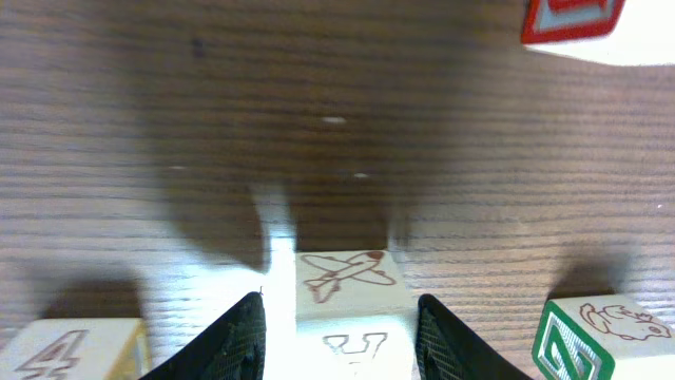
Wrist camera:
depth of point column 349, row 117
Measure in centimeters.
9.4

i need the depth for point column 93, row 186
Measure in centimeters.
9.2

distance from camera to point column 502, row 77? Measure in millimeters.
95

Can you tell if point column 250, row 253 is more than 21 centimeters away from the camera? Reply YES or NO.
NO

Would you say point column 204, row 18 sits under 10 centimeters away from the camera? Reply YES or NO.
YES

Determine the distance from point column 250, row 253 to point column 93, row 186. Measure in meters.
0.046

